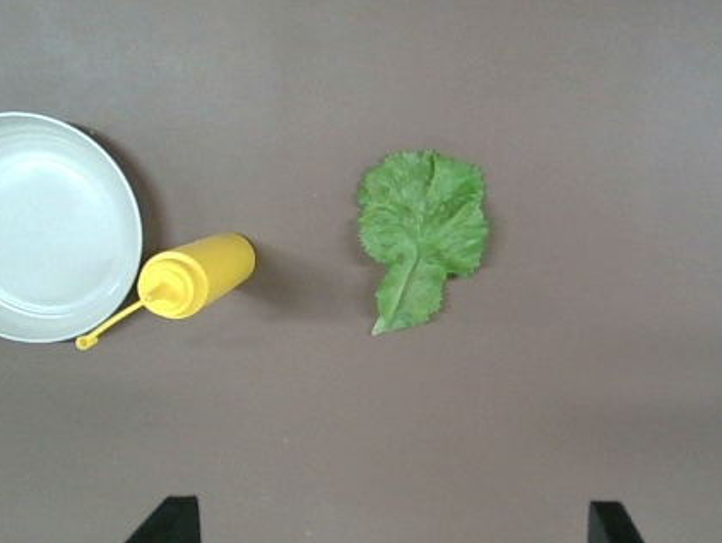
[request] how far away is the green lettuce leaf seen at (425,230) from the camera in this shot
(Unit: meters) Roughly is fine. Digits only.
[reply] 0.57
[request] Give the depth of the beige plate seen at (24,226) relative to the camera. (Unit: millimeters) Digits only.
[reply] 583
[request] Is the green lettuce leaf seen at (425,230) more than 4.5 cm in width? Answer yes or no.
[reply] yes
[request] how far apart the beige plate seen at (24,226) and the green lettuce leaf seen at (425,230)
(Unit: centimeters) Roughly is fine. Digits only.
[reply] 36
